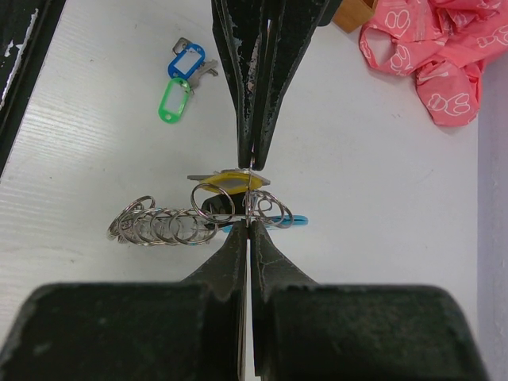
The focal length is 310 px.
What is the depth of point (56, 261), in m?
0.248
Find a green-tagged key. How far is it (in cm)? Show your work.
Position in the image: (177, 93)
Endpoints: (166, 121), (183, 78)
Apparent span = √((183 − 166)² + (121 − 78)²) = 46 px
Physical span ≈ 4.8 cm
Distance from the camera = focal length × physical span ÷ apparent span = 310 × 4.8 ÷ 46 = 32.3 cm
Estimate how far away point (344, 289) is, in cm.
3.4
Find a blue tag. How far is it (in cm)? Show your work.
Position in the image: (187, 61)
Endpoints: (177, 54), (194, 70)
Apparent span = √((194 − 177)² + (70 − 54)²) = 23 px
Physical span ≈ 2.2 cm
Distance from the camera = focal length × physical span ÷ apparent span = 310 × 2.2 ÷ 23 = 29.7 cm
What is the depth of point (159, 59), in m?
0.309
